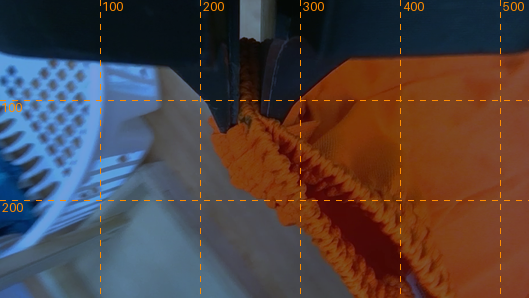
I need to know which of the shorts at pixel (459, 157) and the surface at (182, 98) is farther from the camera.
the surface at (182, 98)

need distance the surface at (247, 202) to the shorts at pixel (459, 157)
24.2 cm

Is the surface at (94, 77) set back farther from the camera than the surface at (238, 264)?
no

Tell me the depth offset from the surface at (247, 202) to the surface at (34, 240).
-11.0 cm

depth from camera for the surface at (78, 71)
51.1 cm

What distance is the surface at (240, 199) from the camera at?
46.8 cm

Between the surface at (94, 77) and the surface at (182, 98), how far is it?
16.2 cm

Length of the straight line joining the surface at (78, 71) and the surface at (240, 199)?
28.9 cm

